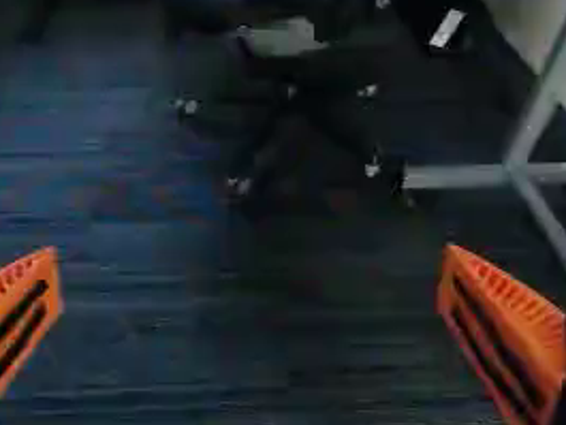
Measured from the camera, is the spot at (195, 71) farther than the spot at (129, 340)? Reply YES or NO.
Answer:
YES.
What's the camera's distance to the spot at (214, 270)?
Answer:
3.8 feet.
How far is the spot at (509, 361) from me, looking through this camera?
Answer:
0.5 feet.
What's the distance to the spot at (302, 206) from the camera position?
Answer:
4.3 feet.
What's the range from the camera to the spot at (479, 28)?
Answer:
6.2 feet.
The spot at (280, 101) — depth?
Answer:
4.8 feet.
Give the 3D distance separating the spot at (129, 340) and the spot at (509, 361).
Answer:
3.3 feet.
